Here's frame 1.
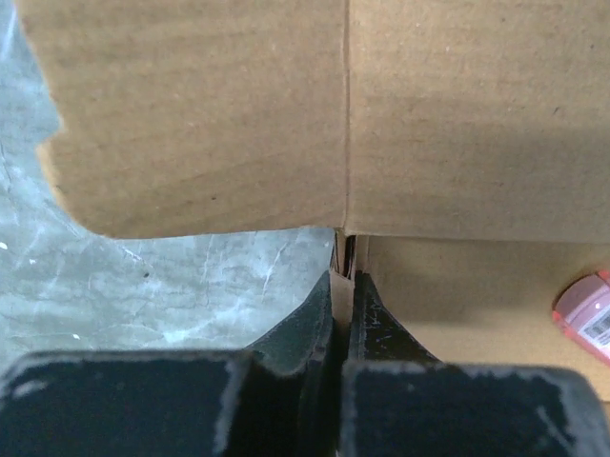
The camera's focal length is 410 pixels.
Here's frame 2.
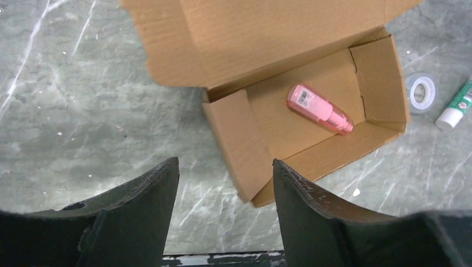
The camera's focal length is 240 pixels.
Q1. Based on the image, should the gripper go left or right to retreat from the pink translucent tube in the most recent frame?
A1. Left

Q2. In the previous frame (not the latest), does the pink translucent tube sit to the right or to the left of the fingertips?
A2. Right

